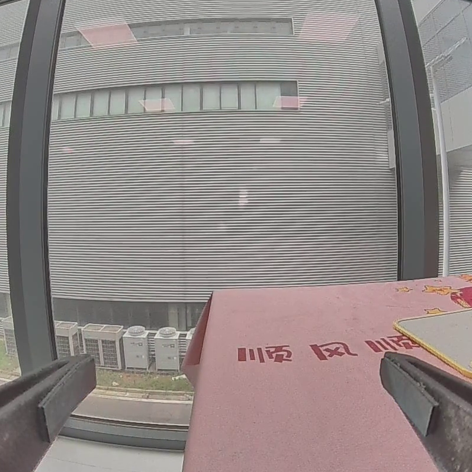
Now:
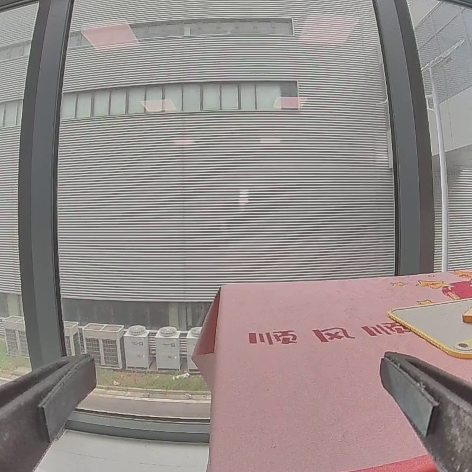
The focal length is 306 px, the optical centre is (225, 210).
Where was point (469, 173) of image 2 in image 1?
[471, 173]
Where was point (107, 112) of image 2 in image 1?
[106, 112]
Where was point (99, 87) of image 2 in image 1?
[97, 87]
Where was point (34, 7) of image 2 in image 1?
[25, 2]
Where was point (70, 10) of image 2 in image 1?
[62, 6]
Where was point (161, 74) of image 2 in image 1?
[158, 74]
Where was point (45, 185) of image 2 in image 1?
[36, 185]
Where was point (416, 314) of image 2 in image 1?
[424, 326]
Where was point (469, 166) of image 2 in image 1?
[471, 166]
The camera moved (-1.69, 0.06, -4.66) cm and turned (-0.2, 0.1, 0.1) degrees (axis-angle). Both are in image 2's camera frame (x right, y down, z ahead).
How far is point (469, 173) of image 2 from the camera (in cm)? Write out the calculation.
Match in image 1: (471, 173)
Lens distortion: too large to triangulate
Estimated depth ≈ 109.8 cm
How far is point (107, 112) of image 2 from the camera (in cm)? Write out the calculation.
Match in image 1: (106, 112)
Lens distortion: too large to triangulate
Estimated depth ≈ 116.7 cm
